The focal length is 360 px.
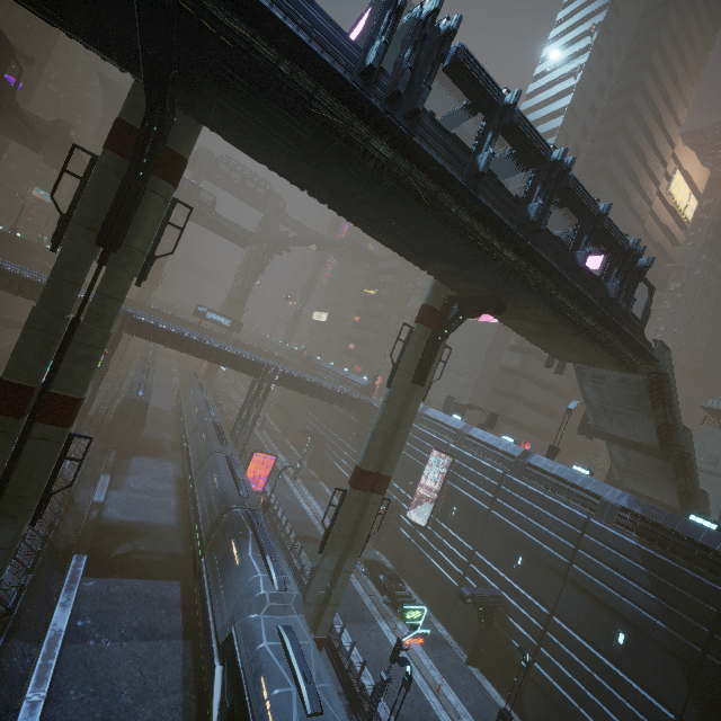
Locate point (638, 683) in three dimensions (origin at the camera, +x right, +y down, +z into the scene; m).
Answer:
(13.41, 15.58, 17.41)

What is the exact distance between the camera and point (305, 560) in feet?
89.4

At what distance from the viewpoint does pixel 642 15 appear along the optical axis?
161ft

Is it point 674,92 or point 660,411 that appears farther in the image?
point 674,92

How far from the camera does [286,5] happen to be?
26.9ft

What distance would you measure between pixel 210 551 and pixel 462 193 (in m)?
21.9

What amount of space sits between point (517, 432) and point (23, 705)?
149 ft

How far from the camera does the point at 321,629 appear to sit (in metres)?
18.6

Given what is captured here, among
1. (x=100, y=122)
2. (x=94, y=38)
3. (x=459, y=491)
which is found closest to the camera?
(x=94, y=38)

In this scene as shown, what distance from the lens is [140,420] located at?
33219 millimetres

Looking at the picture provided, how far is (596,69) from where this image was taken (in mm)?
46875

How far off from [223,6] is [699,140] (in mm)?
111042

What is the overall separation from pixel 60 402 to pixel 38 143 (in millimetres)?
40976

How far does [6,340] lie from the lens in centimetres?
5003

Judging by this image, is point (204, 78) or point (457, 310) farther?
point (457, 310)

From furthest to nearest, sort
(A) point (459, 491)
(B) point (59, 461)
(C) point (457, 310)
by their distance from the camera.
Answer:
(A) point (459, 491), (C) point (457, 310), (B) point (59, 461)

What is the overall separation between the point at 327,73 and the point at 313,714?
17.9 metres

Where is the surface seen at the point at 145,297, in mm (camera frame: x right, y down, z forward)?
(-38323, -11165, 64375)

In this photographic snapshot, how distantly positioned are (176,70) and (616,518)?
90.4ft

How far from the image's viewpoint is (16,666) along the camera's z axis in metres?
13.9

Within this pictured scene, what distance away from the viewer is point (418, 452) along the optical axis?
34.0 metres

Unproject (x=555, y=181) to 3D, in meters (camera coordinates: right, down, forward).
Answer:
(6.88, -6.29, 12.70)

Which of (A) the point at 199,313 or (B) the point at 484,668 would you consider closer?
(B) the point at 484,668
